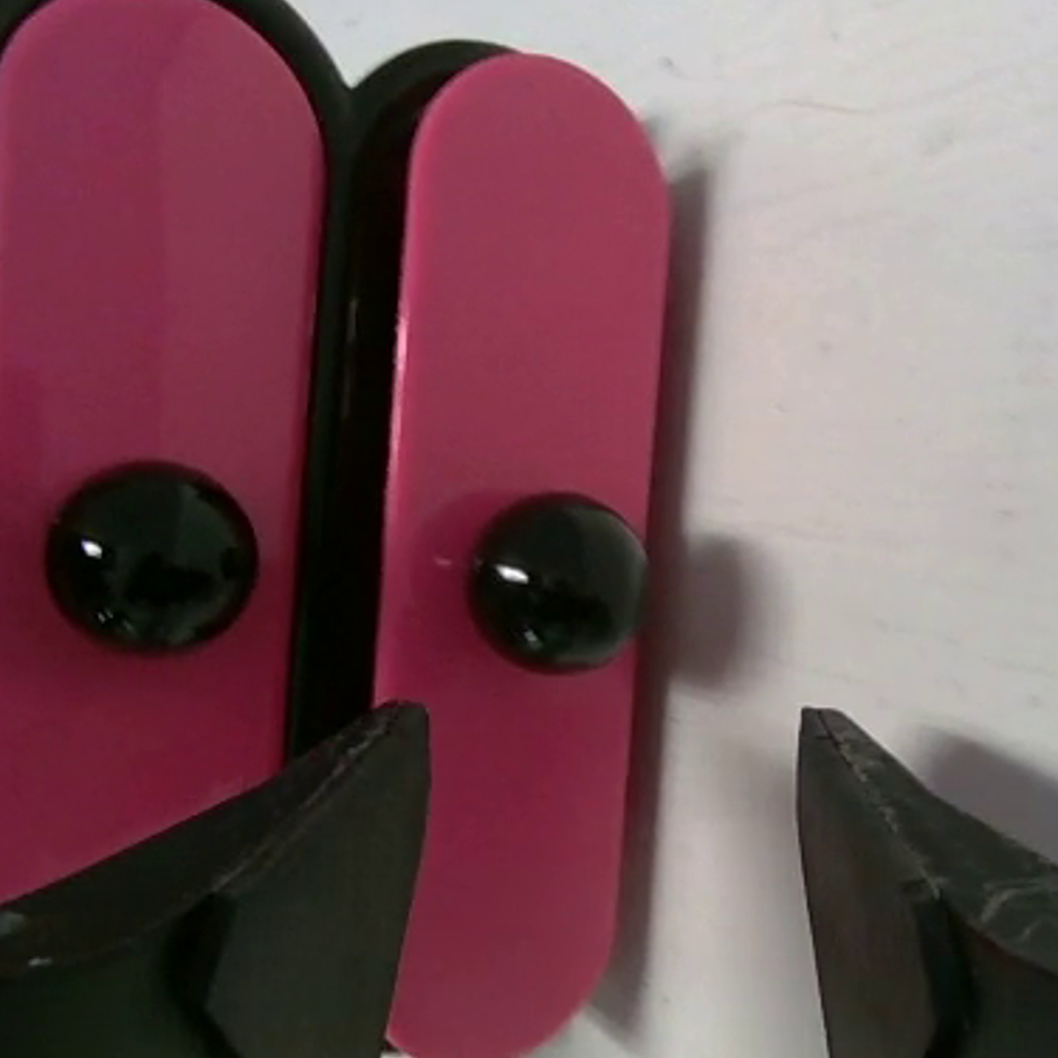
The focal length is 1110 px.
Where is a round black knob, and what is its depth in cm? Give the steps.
Pixel: (150, 545)
Opposite edges: (116, 642), (188, 473)
Apparent size = √((188 − 116)² + (642 − 473)²) = 184 px
Real size ≈ 2.8 cm
Distance = focal length × real size ÷ apparent size = 1110 × 2.8 ÷ 184 = 16.9 cm
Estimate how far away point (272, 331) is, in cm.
18.5
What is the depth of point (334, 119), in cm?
18.9
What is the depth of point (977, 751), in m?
0.15
